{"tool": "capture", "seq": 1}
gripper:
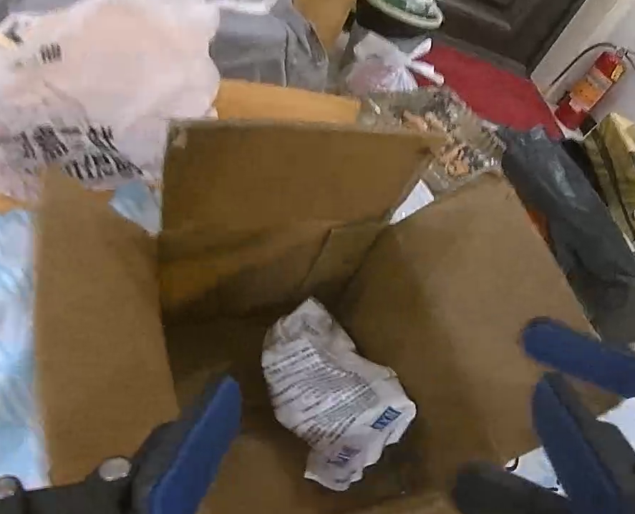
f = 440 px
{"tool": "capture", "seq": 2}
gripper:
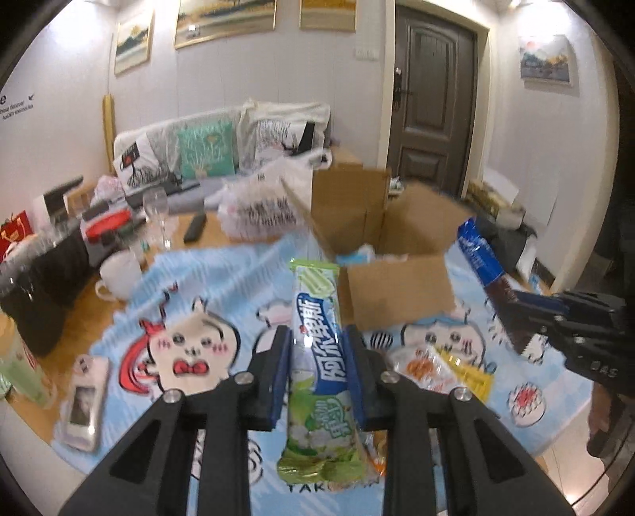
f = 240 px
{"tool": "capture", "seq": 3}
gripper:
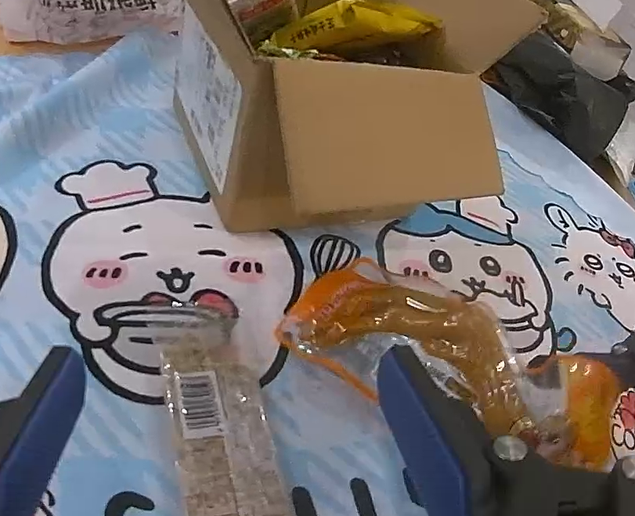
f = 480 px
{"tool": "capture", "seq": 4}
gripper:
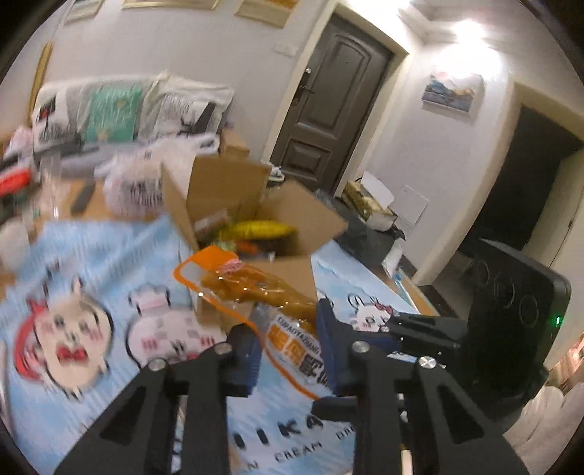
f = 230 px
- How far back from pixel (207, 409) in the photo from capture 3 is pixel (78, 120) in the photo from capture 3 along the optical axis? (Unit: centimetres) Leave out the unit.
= 12.5
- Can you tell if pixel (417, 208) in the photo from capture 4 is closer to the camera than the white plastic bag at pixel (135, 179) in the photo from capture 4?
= no
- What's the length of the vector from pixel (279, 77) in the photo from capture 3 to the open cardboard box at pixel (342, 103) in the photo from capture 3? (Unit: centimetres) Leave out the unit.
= 3.2
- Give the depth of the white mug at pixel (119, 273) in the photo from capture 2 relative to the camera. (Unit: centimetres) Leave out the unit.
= 30.7
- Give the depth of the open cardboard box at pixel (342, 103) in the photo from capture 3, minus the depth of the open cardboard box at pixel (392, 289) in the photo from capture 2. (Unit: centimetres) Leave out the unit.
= -3.7
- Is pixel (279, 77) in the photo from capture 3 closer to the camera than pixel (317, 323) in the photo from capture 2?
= no
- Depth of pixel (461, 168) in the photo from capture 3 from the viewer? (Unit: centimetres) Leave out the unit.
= 24.1
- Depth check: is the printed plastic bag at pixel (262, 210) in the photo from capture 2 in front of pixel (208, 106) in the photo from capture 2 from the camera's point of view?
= yes
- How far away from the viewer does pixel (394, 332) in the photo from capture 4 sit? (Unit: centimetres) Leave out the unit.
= 16.8
